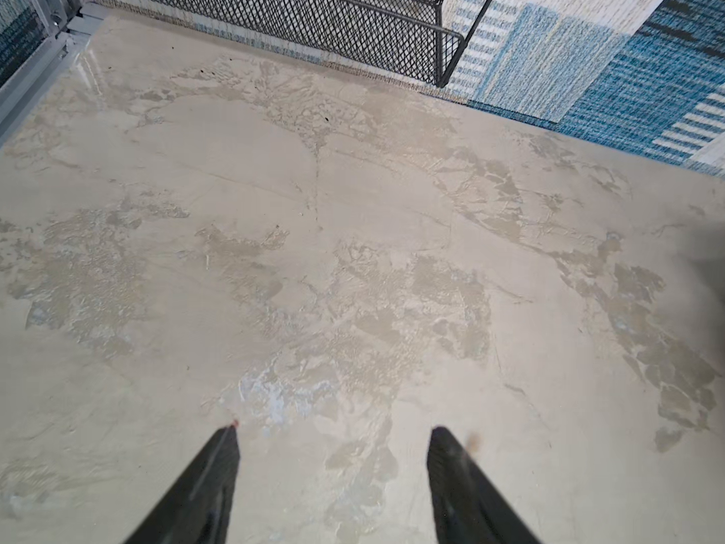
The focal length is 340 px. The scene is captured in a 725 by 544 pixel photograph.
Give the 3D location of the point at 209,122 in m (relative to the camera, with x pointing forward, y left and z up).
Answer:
(0.314, 0.151, 0.137)

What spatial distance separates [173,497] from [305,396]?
6.88 inches

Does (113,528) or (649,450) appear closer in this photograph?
(113,528)

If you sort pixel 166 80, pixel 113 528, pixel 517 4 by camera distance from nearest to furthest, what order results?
1. pixel 113 528
2. pixel 166 80
3. pixel 517 4

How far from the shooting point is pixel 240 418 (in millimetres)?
221

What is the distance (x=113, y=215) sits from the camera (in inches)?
9.85

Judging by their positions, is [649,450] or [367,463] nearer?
[367,463]

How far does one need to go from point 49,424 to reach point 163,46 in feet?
1.14

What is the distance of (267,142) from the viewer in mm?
322

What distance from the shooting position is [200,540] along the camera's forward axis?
7.4 centimetres

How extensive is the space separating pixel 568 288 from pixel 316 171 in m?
0.27

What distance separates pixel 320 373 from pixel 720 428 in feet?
1.14

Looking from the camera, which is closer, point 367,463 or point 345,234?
point 367,463

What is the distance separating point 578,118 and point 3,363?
2.082ft

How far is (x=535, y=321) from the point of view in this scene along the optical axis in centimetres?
32.0

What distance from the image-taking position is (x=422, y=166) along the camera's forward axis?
365 millimetres

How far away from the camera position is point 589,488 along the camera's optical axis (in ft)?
0.89

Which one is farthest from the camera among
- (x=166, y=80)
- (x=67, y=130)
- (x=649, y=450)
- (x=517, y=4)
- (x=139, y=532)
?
(x=517, y=4)

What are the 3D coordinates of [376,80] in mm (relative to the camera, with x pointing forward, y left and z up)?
(408, -14, 220)

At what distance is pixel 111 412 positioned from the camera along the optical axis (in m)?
0.20

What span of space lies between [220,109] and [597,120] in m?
0.49

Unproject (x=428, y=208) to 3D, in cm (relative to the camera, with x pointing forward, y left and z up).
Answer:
(34.2, -6.3, 6.0)

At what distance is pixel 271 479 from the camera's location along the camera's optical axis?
8.41 inches
